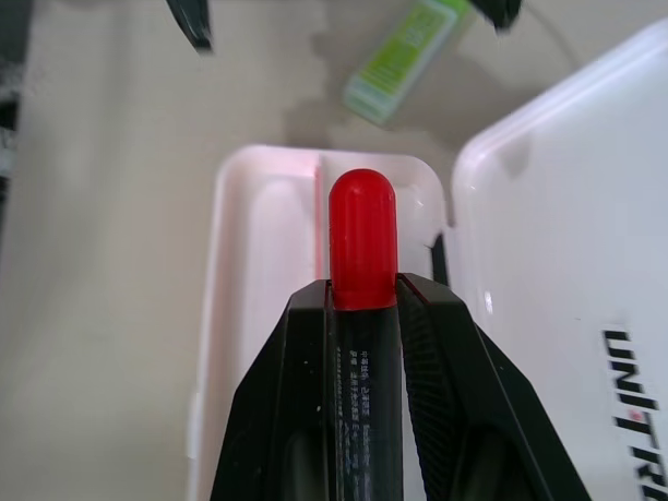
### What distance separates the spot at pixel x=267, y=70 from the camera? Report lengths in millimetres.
The depth is 225 millimetres.

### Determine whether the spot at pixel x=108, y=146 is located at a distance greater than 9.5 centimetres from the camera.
yep

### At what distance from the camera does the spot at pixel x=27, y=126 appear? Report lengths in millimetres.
About 196 millimetres from the camera.

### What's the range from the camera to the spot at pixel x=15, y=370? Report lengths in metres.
The camera is 0.160 metres from the spot at pixel x=15, y=370.

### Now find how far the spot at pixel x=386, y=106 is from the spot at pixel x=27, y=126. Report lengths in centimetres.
16.9 centimetres or so.

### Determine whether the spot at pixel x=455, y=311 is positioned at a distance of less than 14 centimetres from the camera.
yep

